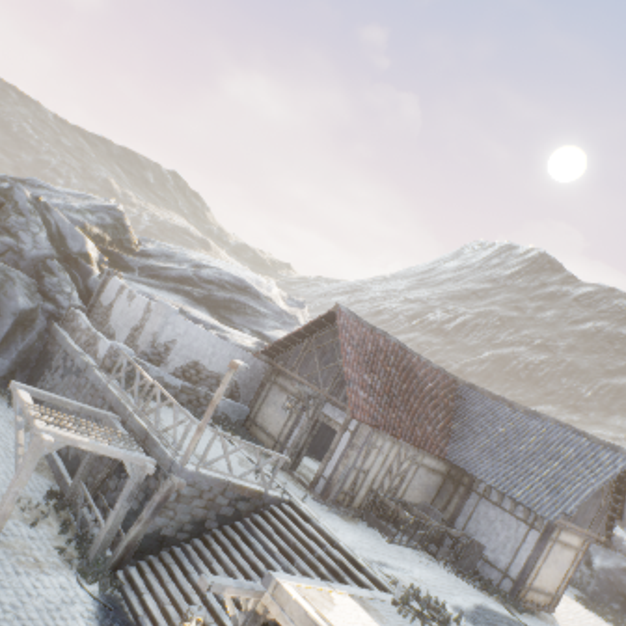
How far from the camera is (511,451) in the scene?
70.7 feet

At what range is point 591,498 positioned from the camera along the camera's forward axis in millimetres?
20379

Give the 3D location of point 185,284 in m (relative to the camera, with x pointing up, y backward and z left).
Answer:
(1.63, -36.16, 7.95)

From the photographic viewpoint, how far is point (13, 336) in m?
24.2

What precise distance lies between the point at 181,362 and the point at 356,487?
791 cm

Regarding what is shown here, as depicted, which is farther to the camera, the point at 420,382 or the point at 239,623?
the point at 420,382

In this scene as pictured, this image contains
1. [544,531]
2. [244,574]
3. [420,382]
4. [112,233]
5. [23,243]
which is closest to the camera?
[244,574]

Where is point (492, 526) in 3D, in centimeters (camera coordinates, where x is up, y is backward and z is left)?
(-738, -2064, -605)

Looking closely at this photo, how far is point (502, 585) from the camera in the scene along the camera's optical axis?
1962 cm

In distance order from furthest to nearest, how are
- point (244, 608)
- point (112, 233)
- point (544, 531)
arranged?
point (112, 233) → point (544, 531) → point (244, 608)

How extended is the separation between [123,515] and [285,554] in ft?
14.1

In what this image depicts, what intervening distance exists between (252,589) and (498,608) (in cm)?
1027

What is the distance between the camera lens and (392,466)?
20396 mm

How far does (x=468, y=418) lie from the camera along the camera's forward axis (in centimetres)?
2367

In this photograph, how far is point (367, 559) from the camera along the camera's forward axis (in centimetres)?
1548

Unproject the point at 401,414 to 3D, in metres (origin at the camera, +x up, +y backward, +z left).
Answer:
(-3.60, -20.80, -2.97)

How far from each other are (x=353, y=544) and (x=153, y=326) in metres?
10.5

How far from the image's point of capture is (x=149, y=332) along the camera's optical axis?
2140cm

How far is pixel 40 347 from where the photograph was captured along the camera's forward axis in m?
24.8

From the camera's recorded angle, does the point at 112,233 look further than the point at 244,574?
Yes

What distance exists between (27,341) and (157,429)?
37.1ft

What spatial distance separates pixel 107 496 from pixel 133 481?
240 cm

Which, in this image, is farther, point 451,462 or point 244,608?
point 451,462
